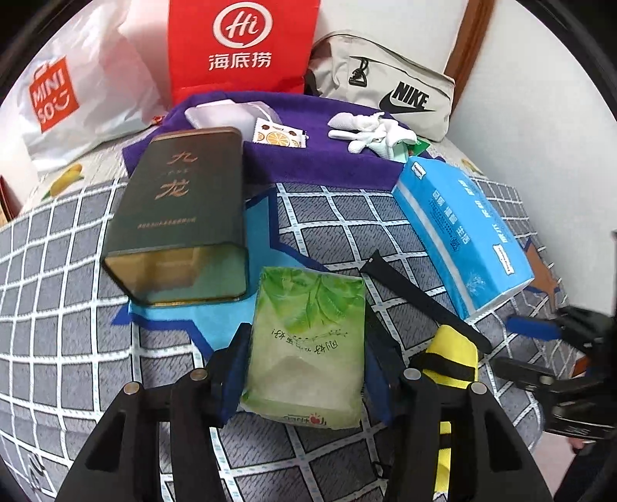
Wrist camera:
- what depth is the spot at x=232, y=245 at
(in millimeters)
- Its depth is about 101 millimeters.
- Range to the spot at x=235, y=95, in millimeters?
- 286 millimeters from the camera.
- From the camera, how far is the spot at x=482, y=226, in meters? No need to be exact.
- Depth: 0.15 meters.
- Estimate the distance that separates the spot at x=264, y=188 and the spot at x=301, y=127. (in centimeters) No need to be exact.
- Around 16 centimeters.
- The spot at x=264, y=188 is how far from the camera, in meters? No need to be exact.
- Around 0.21 meters.
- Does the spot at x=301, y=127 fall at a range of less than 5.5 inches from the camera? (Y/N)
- N.
